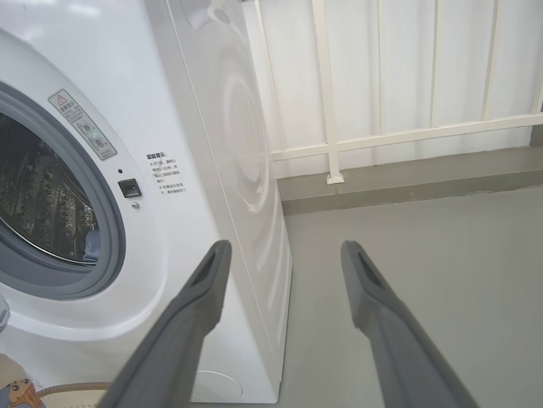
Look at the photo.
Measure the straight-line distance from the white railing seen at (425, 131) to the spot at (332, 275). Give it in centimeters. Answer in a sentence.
A straight line from the white railing seen at (425, 131) to the spot at (332, 275) would be 63.6 centimeters long.
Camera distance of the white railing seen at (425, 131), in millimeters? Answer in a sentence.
In this image, the depth of the white railing seen at (425, 131) is roughly 986 millimeters.
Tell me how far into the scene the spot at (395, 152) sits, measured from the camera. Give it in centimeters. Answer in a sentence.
The range from the camera to the spot at (395, 152) is 114.5 centimeters.
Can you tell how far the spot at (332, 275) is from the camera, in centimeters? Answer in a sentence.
The spot at (332, 275) appears at a camera distance of 76.7 centimeters.
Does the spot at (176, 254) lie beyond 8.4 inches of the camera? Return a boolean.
true
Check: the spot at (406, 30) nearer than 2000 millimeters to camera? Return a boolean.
true
